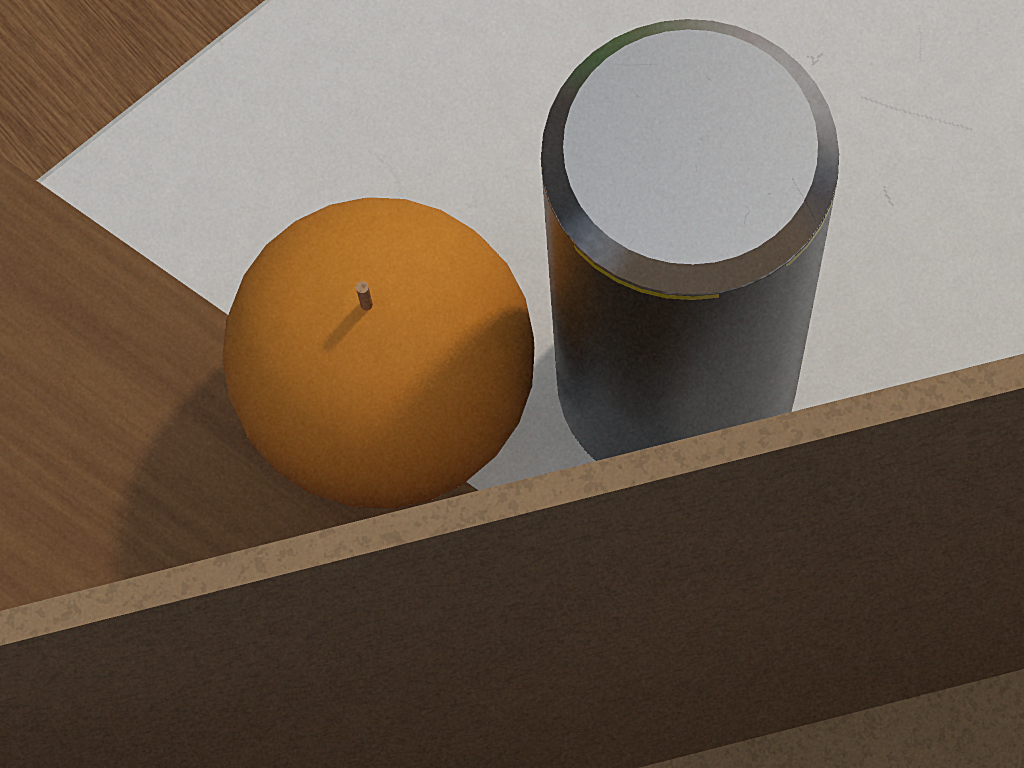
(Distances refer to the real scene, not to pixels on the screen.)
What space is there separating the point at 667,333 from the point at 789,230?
0.111 feet

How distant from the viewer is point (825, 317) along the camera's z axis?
61.4cm

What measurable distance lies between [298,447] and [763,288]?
0.12 m

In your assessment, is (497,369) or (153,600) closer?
(153,600)

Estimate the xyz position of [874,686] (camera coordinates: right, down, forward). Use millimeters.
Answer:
(74, 62, 559)

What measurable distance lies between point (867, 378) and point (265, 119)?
15.1 cm

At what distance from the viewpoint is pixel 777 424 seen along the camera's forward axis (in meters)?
0.38

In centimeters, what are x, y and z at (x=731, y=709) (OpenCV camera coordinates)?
(4.4, 6.5, 54.4)

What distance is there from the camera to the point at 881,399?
376 mm

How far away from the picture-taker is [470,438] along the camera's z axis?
562 millimetres

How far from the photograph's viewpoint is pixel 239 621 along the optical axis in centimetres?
38.9

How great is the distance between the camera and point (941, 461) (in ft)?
1.32

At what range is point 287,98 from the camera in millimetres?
636

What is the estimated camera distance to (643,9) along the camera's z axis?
0.64m

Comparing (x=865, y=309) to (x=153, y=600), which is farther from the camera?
(x=865, y=309)

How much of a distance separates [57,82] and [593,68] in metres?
0.85

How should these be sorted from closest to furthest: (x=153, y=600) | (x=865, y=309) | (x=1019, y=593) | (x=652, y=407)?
(x=153, y=600) → (x=1019, y=593) → (x=652, y=407) → (x=865, y=309)
